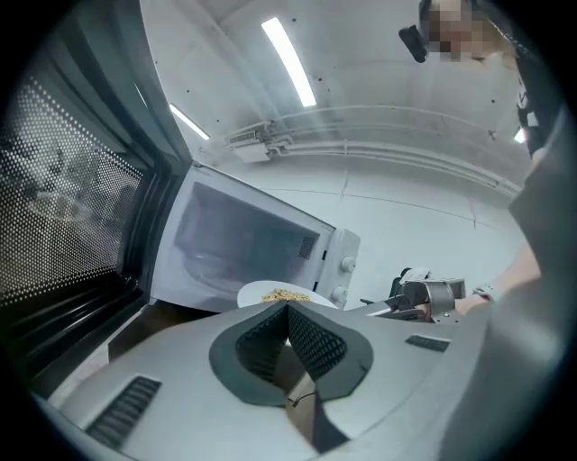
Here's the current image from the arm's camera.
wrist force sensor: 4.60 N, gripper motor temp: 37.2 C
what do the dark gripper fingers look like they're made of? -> Black rubber or soft plastic
How far does the point at [215, 133] lie from the point of view of this shot? Roughly is fine. Use a full sentence. -> Looking through the camera, the point at [215, 133] is about 297 cm away.
Judging from the image, how far is the plate at pixel [268, 289] from the point at [274, 177]? Roughly is fine. Use a full sentence. -> The distance separating the plate at pixel [268, 289] and the point at [274, 177] is roughly 307 cm.
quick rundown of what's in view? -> An open microwave, a plate of food, gripper fingers, a person with a blurred face, and ceiling lights.
Estimate the distance from the camera to the point at [196, 304]. Roughly is fine. Use a full sentence. -> The range from the camera to the point at [196, 304] is 19 cm.
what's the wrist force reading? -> The wrist force sensor reads 4.60 N.
the depth at the point at [372, 187]? Roughly is fine. Use a full sentence. -> The estimated depth of the point at [372, 187] from the camera is 205 cm.
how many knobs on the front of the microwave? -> Two
